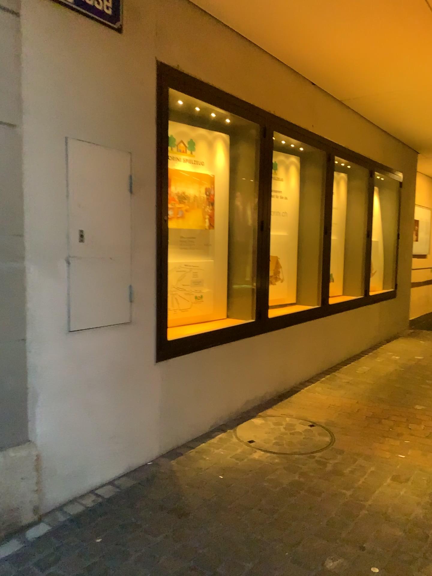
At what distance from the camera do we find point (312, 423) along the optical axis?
10.9 feet

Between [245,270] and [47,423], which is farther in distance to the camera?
[245,270]

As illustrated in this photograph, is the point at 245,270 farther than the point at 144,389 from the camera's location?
Yes

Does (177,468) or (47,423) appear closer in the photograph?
(47,423)

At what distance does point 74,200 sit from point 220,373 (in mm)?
1638

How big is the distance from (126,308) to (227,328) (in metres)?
1.01

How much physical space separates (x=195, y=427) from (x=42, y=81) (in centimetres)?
218

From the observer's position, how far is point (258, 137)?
353 centimetres

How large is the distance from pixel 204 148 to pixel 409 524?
2.62 metres

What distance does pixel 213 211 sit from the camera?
3594mm

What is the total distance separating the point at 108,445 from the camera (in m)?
2.48

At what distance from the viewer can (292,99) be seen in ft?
12.7

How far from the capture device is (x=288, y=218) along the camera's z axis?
14.9ft

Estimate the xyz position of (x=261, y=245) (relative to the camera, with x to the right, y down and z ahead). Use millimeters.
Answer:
(342, -271, 3557)

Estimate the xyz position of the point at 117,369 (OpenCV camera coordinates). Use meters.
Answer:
(-0.51, 0.46, 2.50)

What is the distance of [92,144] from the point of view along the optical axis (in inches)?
89.8

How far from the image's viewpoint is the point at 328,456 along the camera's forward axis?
277 centimetres

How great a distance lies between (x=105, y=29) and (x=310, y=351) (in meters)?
3.17

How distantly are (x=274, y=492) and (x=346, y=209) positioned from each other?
3.35 meters

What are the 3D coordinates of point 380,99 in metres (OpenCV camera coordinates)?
(1.53, -1.69, 4.42)

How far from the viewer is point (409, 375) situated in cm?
442

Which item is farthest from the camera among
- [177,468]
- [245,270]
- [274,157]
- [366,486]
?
[274,157]

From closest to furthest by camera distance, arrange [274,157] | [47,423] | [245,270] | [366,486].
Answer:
[47,423], [366,486], [245,270], [274,157]
